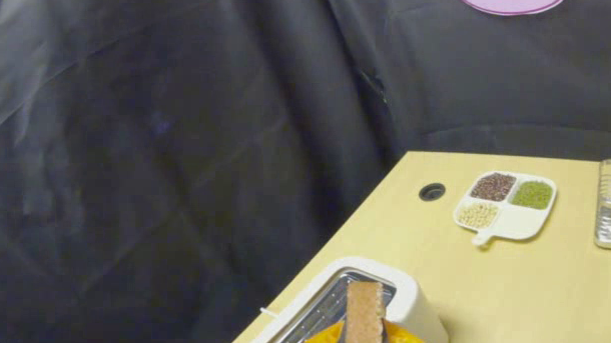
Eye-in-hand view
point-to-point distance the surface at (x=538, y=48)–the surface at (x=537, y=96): 13.3 centimeters
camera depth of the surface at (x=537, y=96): 58.4 centimeters
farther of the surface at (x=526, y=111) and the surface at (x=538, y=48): The surface at (x=526, y=111)
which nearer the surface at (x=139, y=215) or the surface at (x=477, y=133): The surface at (x=139, y=215)
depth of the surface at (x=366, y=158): 90.4 centimeters
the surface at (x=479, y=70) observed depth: 65.8 centimeters
